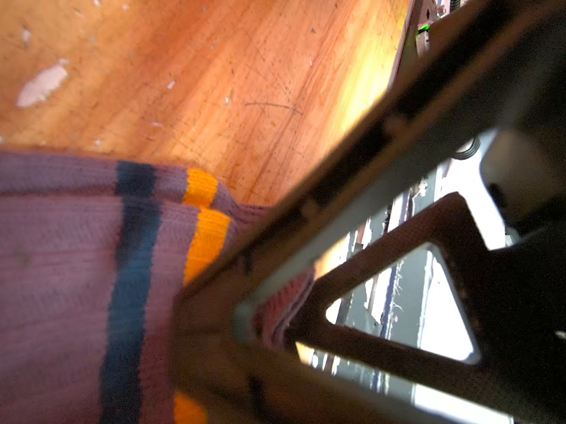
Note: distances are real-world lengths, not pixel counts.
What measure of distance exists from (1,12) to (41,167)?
3.7cm

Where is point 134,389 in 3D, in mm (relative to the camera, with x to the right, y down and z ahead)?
(-43, 47, 69)

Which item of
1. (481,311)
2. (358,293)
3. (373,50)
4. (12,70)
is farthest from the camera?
(373,50)

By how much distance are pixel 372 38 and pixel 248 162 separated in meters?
0.155

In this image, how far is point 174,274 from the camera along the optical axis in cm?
7.6

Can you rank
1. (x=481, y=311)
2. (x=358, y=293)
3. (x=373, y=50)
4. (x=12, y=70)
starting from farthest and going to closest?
(x=373, y=50)
(x=358, y=293)
(x=481, y=311)
(x=12, y=70)

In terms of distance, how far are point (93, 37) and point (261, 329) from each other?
0.336ft

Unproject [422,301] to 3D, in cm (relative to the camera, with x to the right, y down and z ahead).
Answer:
(11.7, 7.0, 21.3)

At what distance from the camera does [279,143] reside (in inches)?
4.49

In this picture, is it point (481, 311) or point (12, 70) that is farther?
point (481, 311)

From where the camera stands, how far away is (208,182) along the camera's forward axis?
8.4 cm

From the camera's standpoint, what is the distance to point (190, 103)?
0.283 ft

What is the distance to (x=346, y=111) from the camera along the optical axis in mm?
153

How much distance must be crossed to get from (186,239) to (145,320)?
0.082 ft

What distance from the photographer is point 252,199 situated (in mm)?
102

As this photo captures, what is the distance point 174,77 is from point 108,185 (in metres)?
0.042

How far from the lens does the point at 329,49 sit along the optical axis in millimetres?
145

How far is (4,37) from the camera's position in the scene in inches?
2.17

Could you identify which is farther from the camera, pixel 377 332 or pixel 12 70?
pixel 377 332

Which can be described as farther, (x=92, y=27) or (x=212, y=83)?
(x=212, y=83)

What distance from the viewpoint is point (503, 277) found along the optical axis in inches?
3.15

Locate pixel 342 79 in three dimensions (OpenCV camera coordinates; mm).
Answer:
(37, -78, 152)

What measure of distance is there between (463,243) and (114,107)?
0.120 m
